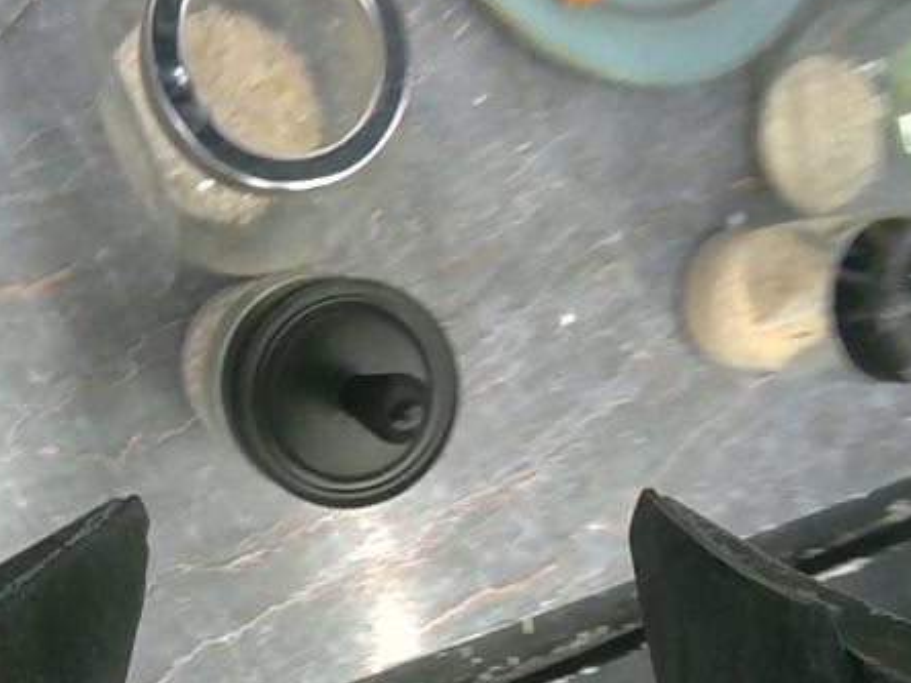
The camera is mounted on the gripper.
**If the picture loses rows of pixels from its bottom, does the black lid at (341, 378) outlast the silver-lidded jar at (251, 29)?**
no

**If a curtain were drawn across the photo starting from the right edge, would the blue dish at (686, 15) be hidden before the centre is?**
yes

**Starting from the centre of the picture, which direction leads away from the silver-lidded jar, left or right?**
right

